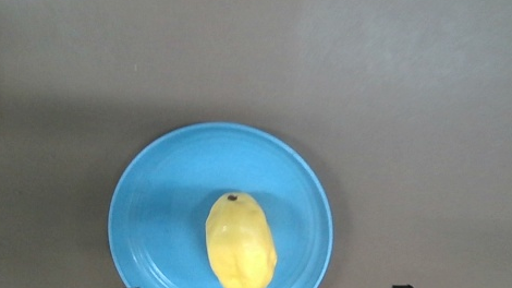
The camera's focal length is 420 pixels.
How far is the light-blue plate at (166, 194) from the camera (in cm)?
36.7
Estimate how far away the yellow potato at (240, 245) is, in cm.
32.5
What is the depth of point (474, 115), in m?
0.367
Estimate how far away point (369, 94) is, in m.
0.366
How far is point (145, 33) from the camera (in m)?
0.360
